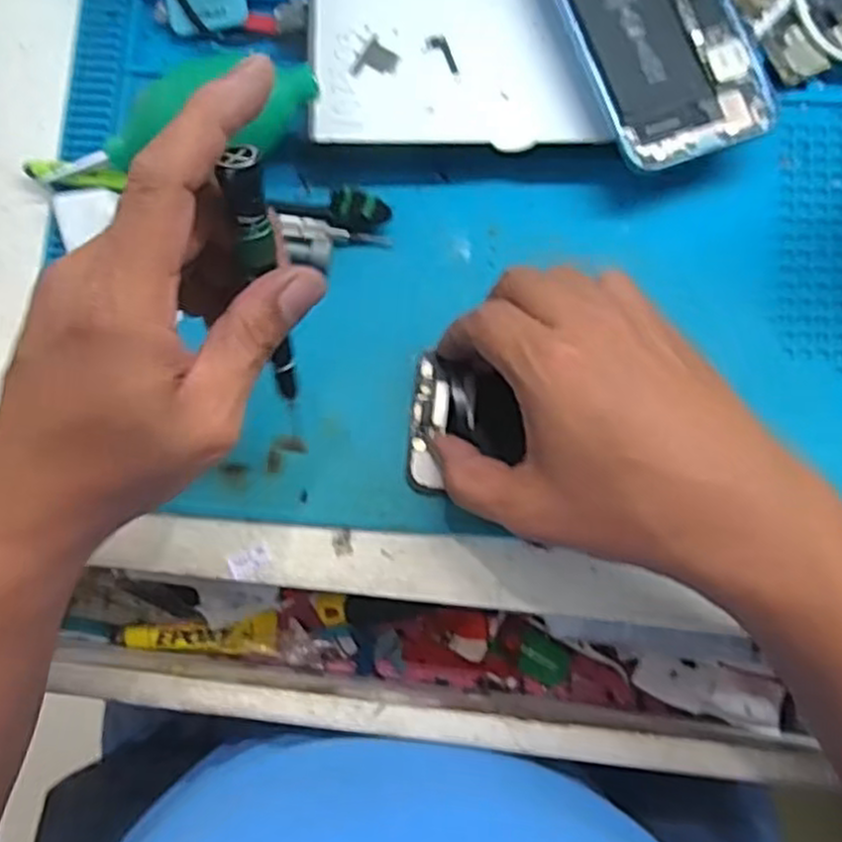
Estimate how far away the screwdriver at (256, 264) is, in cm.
29.1
